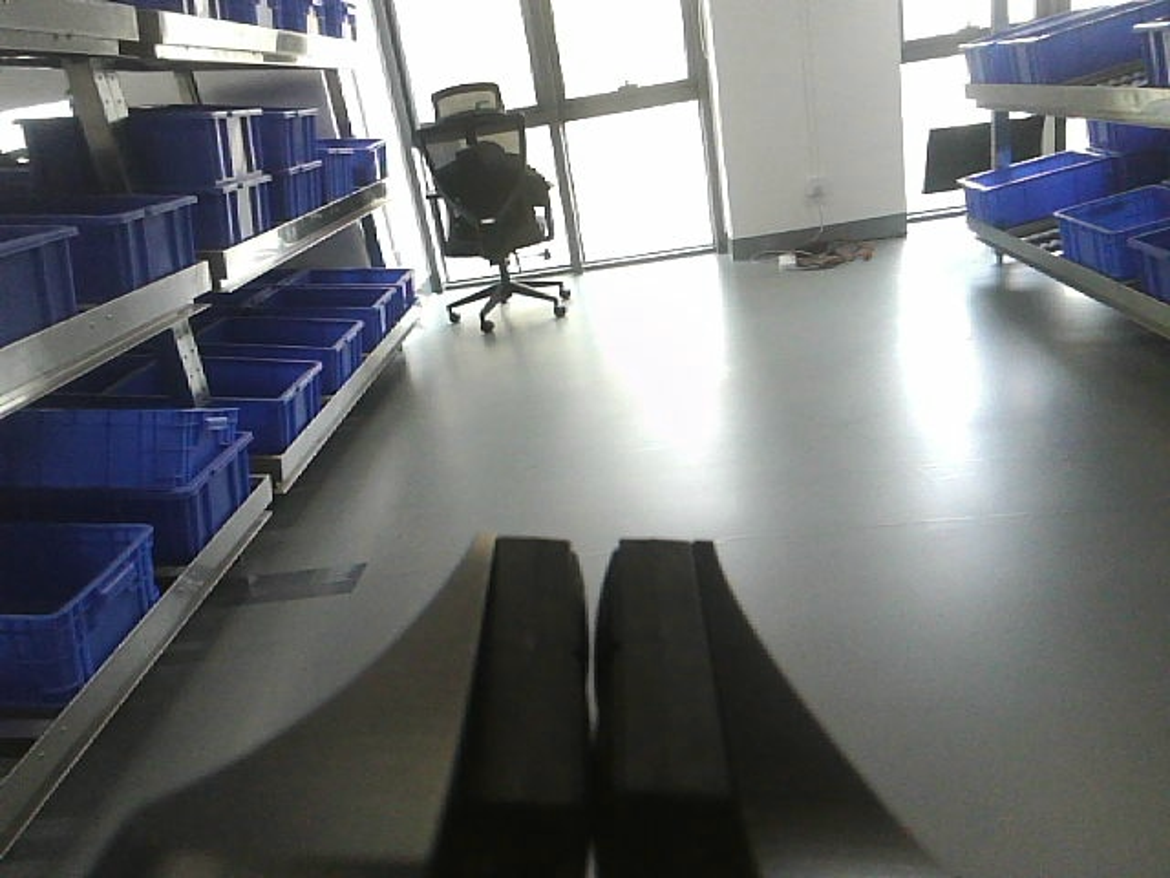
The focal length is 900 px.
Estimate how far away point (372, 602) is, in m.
2.039
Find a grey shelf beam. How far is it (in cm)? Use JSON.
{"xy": [63, 352], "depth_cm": 154.4}
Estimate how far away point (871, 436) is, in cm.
246.2
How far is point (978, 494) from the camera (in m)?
2.066
